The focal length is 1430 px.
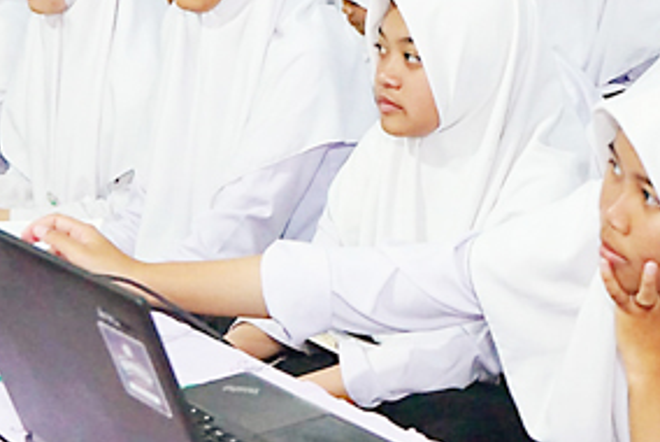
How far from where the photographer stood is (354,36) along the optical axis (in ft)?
10.3

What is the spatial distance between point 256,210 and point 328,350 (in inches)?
19.8

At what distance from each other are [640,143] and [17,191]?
208 centimetres

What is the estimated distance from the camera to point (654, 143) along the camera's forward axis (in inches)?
61.7

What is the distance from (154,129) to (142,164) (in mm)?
89

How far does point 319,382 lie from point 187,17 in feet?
3.77

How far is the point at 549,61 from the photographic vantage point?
8.01ft

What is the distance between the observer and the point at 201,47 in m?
3.06

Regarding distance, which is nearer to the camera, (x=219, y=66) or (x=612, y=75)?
(x=219, y=66)

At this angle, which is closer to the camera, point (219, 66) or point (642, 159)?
point (642, 159)

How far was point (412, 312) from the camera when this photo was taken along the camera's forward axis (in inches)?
78.8

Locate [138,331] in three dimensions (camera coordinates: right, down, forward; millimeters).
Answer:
(-131, 76, 983)

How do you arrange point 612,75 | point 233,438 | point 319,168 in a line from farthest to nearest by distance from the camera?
point 612,75 → point 319,168 → point 233,438

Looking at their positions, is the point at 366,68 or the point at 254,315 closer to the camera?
the point at 254,315

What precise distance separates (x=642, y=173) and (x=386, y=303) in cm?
50

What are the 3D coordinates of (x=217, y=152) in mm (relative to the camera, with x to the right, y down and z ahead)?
(-230, -139, 2957)

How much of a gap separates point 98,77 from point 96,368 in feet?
7.62

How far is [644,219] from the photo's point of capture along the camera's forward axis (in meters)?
1.58

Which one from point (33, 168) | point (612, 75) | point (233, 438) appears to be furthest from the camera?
point (612, 75)

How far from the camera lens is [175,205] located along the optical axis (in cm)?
299

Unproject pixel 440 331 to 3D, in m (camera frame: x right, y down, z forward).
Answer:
(0.18, 0.18, 2.26)

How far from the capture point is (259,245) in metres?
2.81

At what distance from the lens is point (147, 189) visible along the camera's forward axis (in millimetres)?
3044
